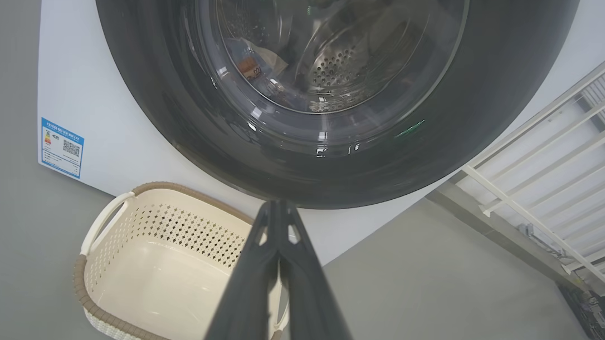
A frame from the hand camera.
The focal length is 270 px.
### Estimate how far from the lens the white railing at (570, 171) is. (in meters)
Around 1.430 meters.

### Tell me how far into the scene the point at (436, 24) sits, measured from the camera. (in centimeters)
About 28.2 centimeters.

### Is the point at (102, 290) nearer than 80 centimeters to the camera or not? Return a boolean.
true

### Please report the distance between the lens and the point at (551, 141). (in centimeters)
I'd say 130.5 centimeters.

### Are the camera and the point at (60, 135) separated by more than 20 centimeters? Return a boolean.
true

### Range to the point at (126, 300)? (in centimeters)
41.4 centimeters, roughly.

